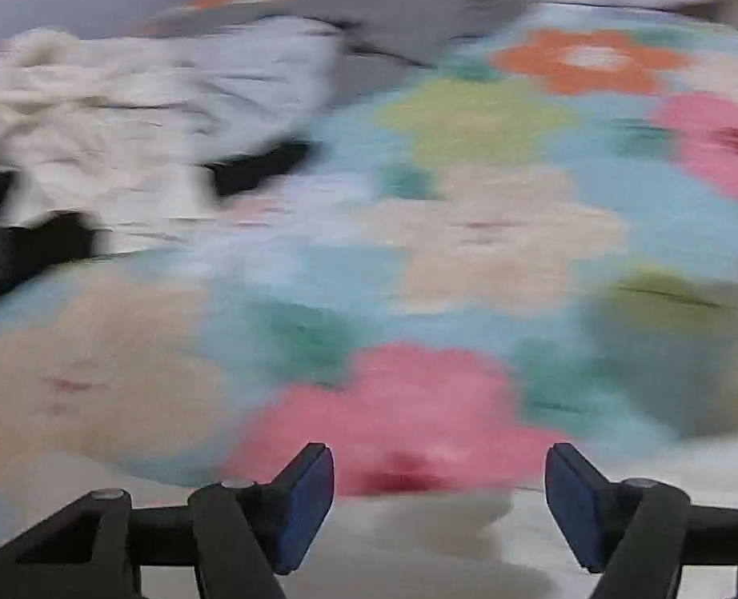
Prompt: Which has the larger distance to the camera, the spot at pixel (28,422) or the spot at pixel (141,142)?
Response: the spot at pixel (141,142)

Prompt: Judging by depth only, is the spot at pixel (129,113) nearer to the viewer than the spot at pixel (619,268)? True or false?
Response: false

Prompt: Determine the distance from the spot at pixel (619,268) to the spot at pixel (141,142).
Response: around 12.8 inches

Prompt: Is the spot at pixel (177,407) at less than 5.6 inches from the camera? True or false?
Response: false

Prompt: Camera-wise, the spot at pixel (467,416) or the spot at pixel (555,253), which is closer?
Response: the spot at pixel (467,416)

